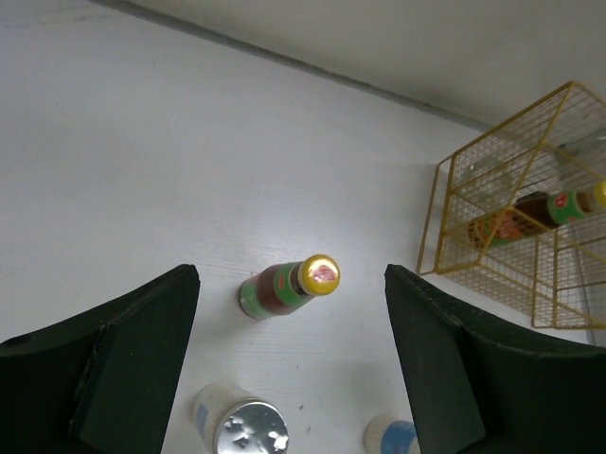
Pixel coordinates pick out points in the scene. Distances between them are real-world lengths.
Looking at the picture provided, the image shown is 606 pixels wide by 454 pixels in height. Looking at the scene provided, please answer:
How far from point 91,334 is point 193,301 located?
0.217 ft

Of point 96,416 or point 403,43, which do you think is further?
point 403,43

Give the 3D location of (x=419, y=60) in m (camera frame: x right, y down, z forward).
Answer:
(0.184, -0.277, 0.591)

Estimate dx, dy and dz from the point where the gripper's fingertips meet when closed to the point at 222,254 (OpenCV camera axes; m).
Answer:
(-0.097, 0.012, 0.310)

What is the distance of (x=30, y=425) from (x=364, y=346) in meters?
0.47

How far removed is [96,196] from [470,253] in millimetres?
549

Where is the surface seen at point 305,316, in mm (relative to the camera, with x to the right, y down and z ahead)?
(-1, 109, 479)

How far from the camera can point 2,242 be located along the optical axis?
1.230 feet

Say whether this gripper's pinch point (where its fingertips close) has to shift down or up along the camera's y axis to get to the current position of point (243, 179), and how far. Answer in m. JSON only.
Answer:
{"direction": "up", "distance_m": 0.087}

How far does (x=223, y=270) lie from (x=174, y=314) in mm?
340

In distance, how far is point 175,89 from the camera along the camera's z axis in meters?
0.49

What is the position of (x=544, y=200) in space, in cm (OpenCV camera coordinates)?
(31.8, -4.2, 48.7)

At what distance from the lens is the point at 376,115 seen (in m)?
0.62

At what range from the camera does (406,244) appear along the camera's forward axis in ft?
1.88

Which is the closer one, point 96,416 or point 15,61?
point 96,416

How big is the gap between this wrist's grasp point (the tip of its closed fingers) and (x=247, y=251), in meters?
0.33

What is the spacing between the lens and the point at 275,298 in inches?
13.56

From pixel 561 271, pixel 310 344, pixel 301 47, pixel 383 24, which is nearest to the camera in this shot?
pixel 310 344

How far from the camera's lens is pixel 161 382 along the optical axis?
0.11 m

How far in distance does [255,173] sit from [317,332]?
0.23 metres

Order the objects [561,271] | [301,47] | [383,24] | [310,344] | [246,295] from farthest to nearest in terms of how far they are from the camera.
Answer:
[561,271], [301,47], [383,24], [310,344], [246,295]

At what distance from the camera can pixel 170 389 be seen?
0.386 ft

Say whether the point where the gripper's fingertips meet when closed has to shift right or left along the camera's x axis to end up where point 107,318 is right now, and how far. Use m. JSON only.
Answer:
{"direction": "left", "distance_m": 0.042}

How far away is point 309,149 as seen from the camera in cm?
55.1

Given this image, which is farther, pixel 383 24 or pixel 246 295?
pixel 383 24

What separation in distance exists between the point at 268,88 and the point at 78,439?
544 millimetres

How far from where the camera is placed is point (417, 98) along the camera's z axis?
676mm
